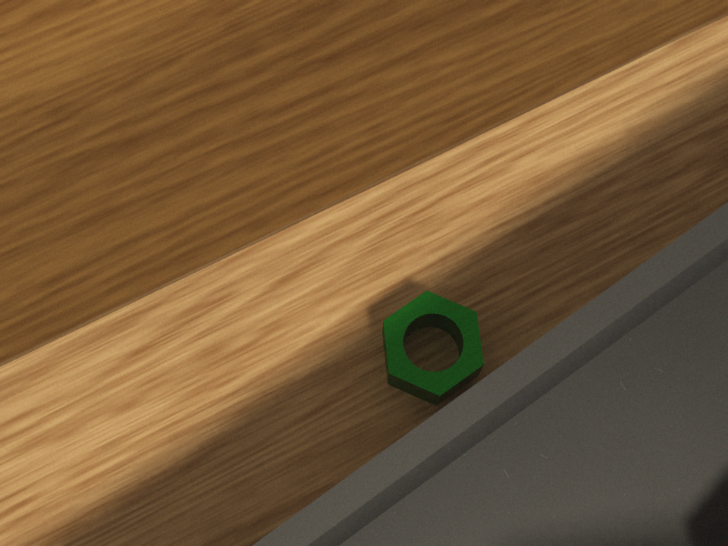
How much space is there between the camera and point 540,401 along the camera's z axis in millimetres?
365

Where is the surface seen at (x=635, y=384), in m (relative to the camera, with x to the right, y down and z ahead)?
(0.094, 0.039, 0.367)

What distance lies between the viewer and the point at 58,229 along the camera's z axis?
4.029 ft

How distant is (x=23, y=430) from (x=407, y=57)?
100.5cm

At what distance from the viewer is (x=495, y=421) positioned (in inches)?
12.98

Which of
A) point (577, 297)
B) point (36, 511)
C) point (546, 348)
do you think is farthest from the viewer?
point (577, 297)

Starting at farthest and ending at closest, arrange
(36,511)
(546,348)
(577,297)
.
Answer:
(577,297) → (36,511) → (546,348)

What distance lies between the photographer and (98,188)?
1.245 m

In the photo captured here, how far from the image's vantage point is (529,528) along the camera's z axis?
1.154ft

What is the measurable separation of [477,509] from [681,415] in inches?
3.07

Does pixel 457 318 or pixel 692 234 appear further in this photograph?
pixel 457 318

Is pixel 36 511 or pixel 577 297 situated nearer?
pixel 36 511

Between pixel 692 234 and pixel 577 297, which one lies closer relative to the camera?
pixel 692 234

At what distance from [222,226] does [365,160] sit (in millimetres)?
187

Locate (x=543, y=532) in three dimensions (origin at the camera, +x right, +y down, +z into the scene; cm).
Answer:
(6.0, 8.6, 35.1)

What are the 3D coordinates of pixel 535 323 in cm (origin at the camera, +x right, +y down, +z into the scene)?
(6.1, 1.8, 37.7)

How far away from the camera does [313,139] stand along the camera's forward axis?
1.266 m

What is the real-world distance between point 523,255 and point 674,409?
0.248 feet

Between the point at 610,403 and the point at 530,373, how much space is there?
3.24 inches

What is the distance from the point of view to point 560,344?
0.297 m

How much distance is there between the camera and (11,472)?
1.180ft

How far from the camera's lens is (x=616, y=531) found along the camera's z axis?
352mm

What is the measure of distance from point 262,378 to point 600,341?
0.118 metres
